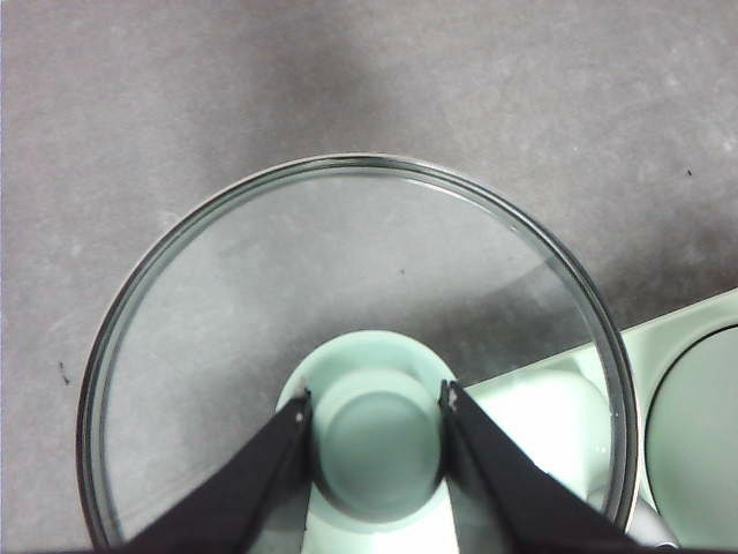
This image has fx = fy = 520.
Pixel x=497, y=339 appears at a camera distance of 360 millimeters.
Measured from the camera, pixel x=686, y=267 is 373 millimeters away.
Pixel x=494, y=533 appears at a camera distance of 81 millimeters.
